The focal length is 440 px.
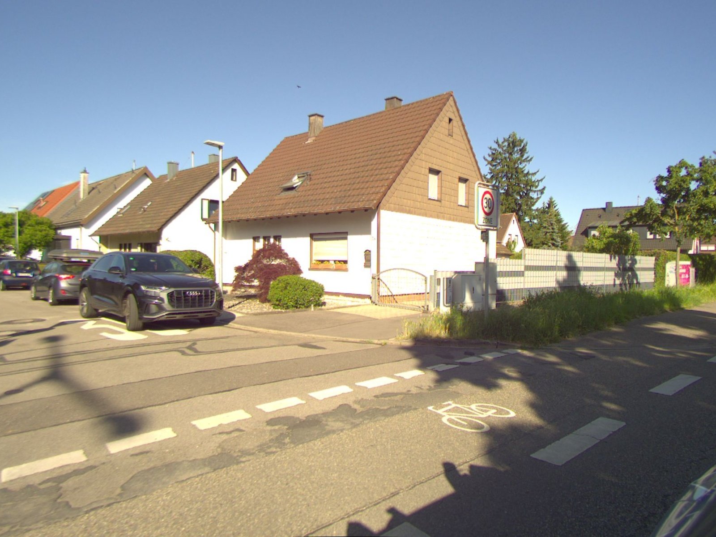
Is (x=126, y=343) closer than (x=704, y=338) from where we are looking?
Yes

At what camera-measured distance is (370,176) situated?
15.5 meters

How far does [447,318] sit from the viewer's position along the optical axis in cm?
951

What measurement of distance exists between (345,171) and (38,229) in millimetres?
32884

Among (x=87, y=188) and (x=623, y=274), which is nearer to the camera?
(x=623, y=274)

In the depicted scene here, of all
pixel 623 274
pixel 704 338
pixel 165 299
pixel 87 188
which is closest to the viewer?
pixel 165 299

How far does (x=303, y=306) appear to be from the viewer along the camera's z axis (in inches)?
523

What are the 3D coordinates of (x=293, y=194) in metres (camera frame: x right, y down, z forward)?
(-2.62, -2.89, 17.89)

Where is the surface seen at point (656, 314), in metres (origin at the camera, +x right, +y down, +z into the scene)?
(8.43, 1.24, 12.72)

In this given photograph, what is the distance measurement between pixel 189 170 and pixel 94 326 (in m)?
23.0

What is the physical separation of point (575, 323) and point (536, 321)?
1763 millimetres

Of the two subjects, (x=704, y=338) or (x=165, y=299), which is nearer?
(x=165, y=299)

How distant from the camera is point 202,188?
26.1 m

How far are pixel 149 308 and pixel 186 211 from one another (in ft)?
58.8

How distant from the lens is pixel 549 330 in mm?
9227

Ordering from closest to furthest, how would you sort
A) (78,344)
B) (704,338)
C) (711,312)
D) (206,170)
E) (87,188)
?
1. (78,344)
2. (704,338)
3. (711,312)
4. (206,170)
5. (87,188)

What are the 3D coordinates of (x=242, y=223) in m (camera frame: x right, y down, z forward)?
(-5.33, -2.03, 20.42)

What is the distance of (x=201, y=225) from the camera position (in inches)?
1028

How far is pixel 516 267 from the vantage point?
15603 mm

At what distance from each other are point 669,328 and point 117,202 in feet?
128

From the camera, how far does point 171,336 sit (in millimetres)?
8694

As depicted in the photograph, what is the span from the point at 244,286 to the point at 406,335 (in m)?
8.02

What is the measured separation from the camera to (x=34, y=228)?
3692 centimetres
